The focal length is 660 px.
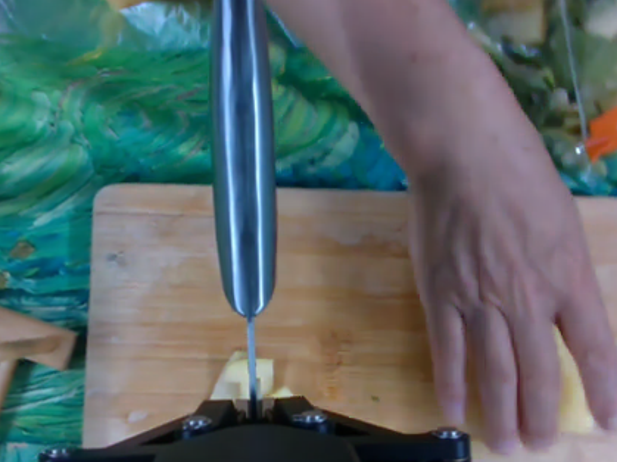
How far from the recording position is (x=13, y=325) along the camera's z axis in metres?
0.36

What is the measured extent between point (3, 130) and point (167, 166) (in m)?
0.10

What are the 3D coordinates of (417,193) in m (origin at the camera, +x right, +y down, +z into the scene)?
(0.051, -0.017, 0.314)

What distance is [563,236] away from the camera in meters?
0.30

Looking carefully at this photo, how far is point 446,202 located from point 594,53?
134 millimetres

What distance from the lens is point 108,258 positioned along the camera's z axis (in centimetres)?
36.8

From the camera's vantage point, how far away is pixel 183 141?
0.39 m

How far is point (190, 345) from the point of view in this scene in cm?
37.0

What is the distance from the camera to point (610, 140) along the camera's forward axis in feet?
1.21

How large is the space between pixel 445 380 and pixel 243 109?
8.79 inches

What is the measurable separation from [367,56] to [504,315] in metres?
0.13

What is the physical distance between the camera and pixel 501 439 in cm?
33.5

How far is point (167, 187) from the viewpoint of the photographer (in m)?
0.38

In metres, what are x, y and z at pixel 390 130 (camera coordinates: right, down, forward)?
(0.037, -0.046, 0.307)

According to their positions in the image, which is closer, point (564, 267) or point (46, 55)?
point (564, 267)

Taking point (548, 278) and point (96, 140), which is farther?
point (96, 140)

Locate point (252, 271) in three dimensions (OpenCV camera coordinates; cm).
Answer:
(-1.4, 1.0, 16.4)

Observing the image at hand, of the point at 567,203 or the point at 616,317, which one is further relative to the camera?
the point at 616,317

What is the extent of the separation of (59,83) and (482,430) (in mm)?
303

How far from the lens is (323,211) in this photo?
0.38m

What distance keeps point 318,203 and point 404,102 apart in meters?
0.10
